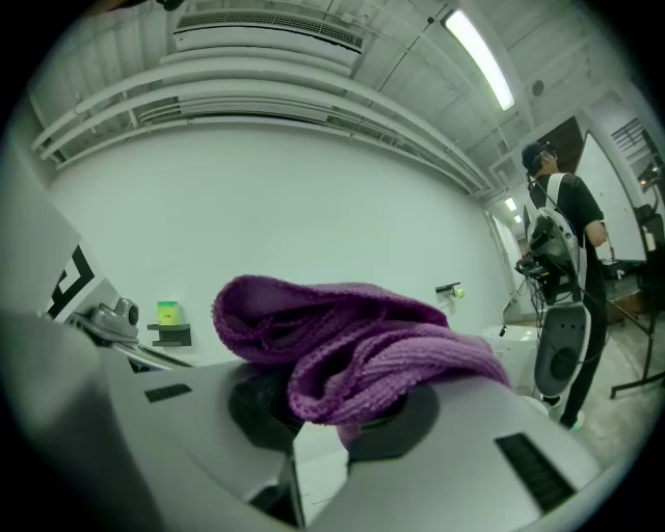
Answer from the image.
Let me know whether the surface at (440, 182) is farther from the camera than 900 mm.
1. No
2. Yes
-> 2.
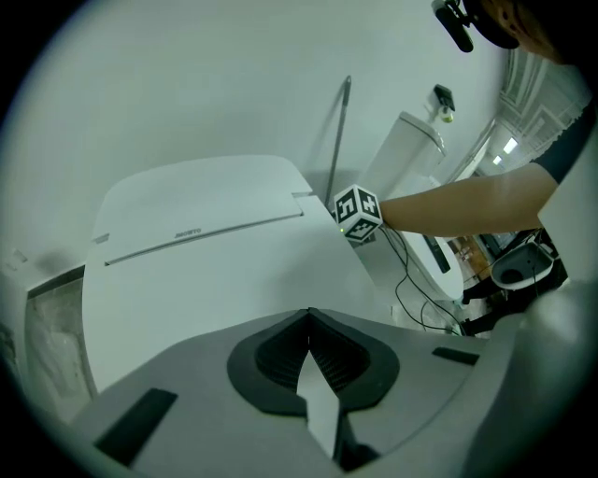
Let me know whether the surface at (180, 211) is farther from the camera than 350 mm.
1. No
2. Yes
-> 1.
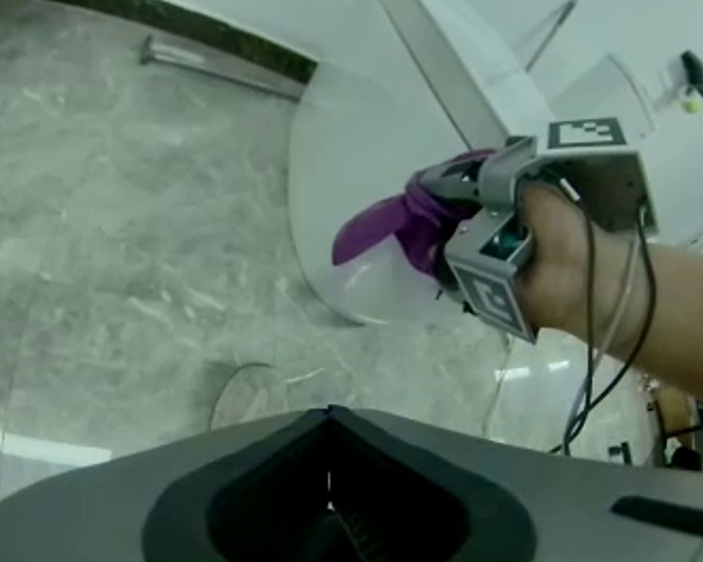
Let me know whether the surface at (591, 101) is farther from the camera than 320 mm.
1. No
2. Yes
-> 2.
